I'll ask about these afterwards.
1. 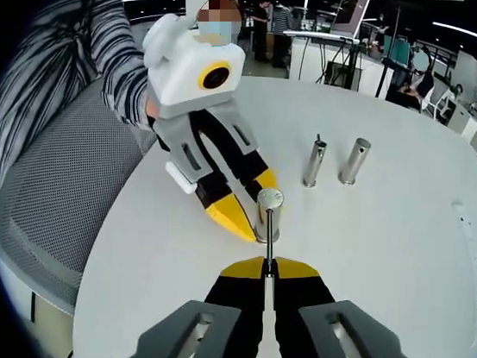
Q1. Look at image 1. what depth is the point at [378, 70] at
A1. Looks like 47.9 in.

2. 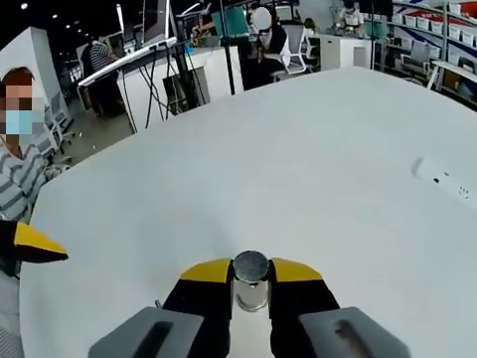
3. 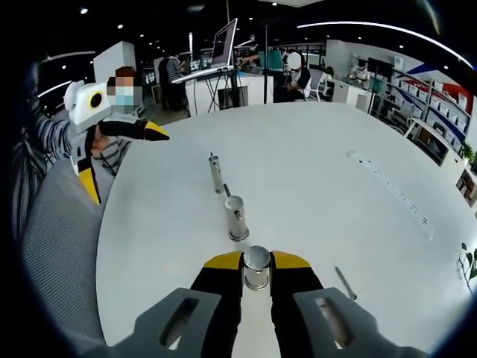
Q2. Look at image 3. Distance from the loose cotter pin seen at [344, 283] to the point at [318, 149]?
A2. Around 11.8 in, point to point.

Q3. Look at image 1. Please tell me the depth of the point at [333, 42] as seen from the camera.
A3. Roughly 17.5 in from the viewpoint.

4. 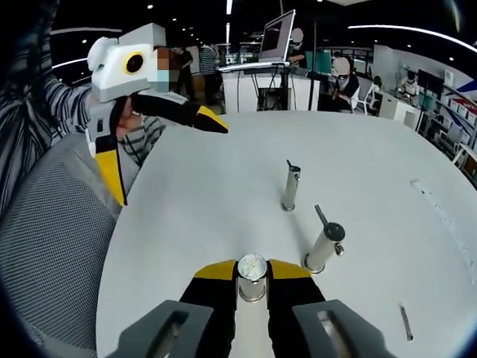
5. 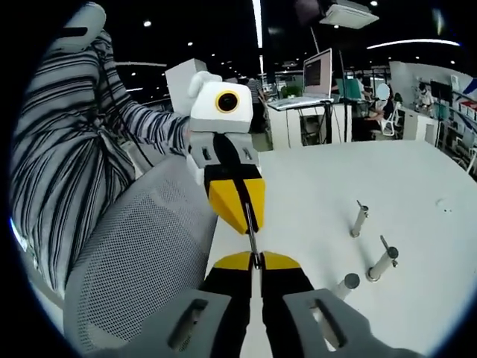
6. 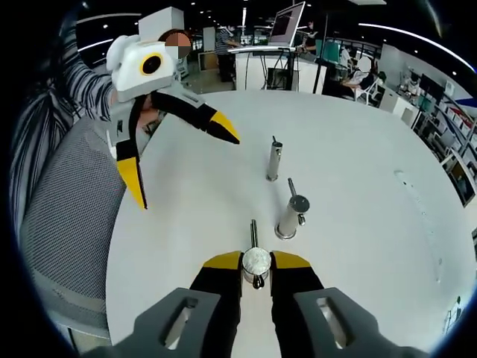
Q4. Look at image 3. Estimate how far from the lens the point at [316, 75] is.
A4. It's about 78.9 in away.

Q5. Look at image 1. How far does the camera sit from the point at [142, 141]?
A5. Somewhere near 12.3 in.

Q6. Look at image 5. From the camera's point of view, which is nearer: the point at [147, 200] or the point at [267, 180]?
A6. The point at [147, 200].

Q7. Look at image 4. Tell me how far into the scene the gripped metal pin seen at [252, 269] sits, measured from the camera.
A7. About 4.0 in.

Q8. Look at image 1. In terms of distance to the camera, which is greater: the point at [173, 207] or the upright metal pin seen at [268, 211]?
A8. I'd go with the point at [173, 207].

